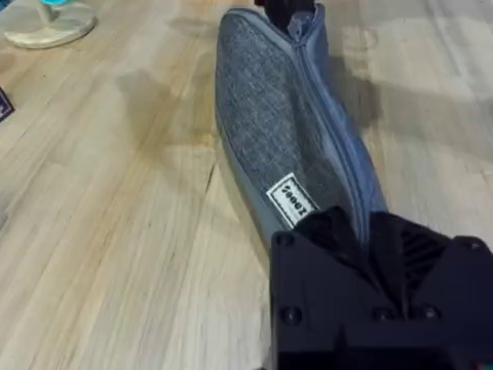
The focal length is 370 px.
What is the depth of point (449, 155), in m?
0.303
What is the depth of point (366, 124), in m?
0.328
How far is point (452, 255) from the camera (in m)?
0.128
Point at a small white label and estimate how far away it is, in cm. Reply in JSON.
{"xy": [291, 199], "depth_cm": 22.4}
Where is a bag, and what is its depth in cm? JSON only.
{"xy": [300, 162], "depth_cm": 22.7}
